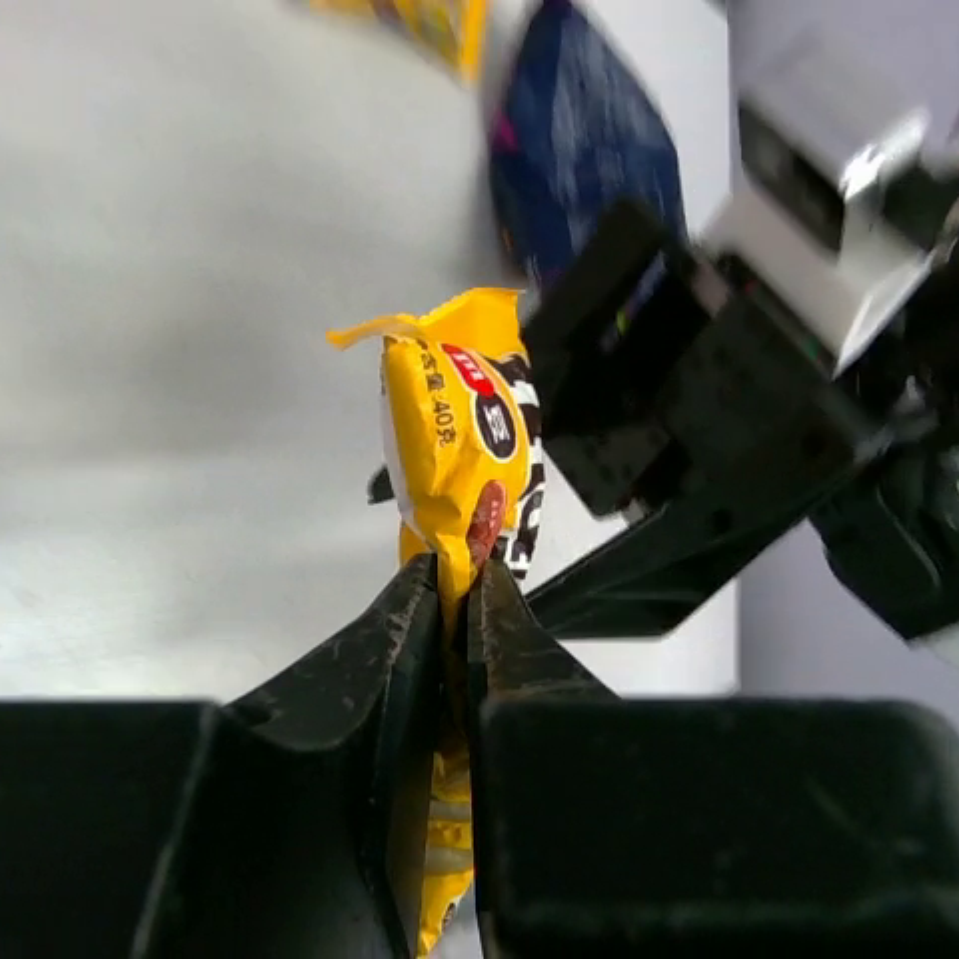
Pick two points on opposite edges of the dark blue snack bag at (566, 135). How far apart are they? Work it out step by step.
Physical span: about 10.8 cm
Edge pixels: (490, 164), (649, 104)
Apparent span = sqrt((649 - 490)^2 + (164 - 104)^2) = 170 px
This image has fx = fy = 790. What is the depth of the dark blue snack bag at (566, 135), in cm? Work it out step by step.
Distance = focal length * physical span / apparent span = 790 * 10.8 / 170 = 50.2 cm
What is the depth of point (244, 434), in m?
0.372
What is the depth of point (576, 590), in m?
0.231
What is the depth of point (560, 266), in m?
0.469
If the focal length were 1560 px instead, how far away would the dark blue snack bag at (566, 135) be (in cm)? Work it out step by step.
Distance = focal length * physical span / apparent span = 1560 * 10.8 / 170 = 99.1 cm
